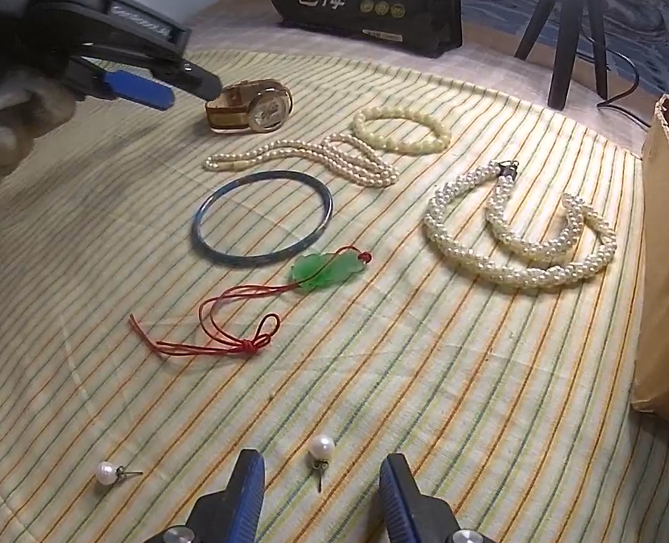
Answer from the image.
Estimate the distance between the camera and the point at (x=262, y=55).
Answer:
0.364 m
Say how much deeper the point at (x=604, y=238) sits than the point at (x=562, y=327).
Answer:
0.034 m
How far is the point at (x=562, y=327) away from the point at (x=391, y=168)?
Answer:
0.124 m
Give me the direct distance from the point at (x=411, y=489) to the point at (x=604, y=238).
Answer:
0.178 m
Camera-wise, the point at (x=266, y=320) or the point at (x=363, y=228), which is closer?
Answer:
The point at (x=266, y=320)
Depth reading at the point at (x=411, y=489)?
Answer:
0.088 m
